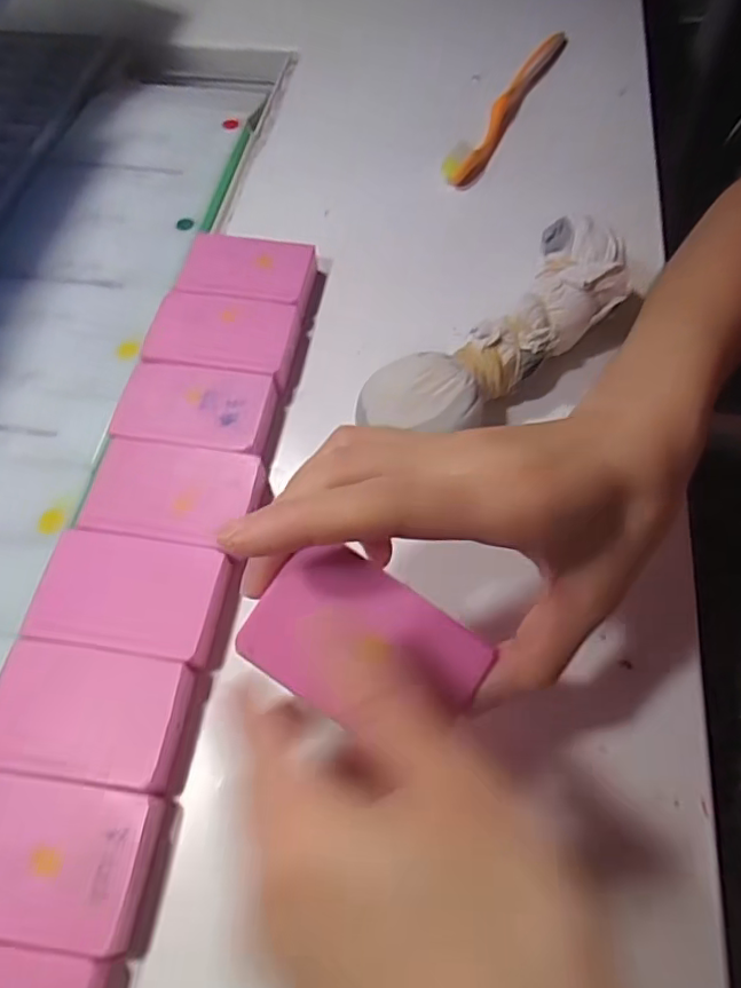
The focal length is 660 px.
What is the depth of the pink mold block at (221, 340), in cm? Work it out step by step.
Opposite edges: (152, 320), (295, 351)
Physical size across the line of sight ≈ 7.4 cm
Size in pixels = √((295 - 152)² + (351 - 320)²) = 146 px
Distance = focal length × physical size / size in pixels = 660 × 7.4 / 146 = 33.5 cm
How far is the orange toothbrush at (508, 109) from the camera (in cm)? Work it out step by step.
Opposite edges: (566, 38), (449, 185)
Physical size across the line of sight ≈ 12.6 cm
Size in pixels = √((566 - 449)² + (185 - 38)²) = 188 px
Distance = focal length × physical size / size in pixels = 660 × 12.6 / 188 = 44.2 cm
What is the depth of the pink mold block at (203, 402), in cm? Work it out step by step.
Opposite edges: (121, 396), (274, 416)
Physical size across the line of sight ≈ 7.3 cm
Size in pixels = √((274 - 121)² + (416 - 396)²) = 154 px
Distance = focal length × physical size / size in pixels = 660 × 7.3 / 154 = 31.3 cm
